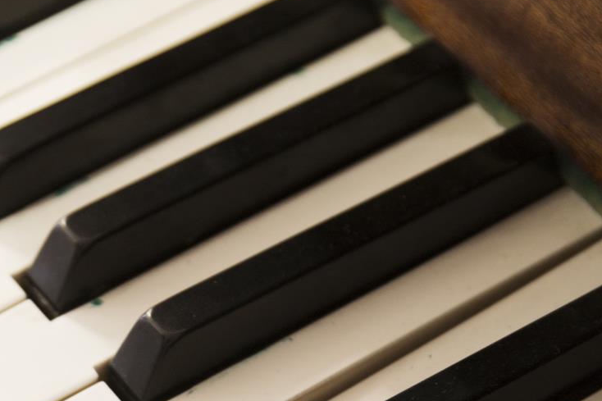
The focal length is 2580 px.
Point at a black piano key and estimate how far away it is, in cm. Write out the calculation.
Position in the image: (328, 267)
Opposite edges: (109, 383), (551, 148)
Apparent size = √((551 - 109)² + (383 - 148)²) = 501 px
Physical size ≈ 8.2 cm
Distance from the camera = focal length · physical size / apparent size = 2580 · 8.2 / 501 = 42.2 cm
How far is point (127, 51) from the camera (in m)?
0.459
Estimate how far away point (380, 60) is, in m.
0.455
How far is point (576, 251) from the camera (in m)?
0.429
